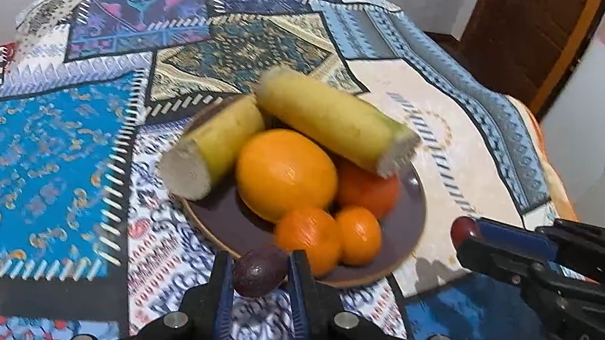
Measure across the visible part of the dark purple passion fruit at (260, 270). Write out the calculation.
Physical span: about 1.8 cm
Opposite edges: (253, 250), (269, 292)
Span in pixels = sqrt((269 - 253)^2 + (292 - 250)^2) = 45 px
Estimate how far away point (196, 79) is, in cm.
31.2
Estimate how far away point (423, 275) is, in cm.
19.7
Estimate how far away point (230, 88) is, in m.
0.302
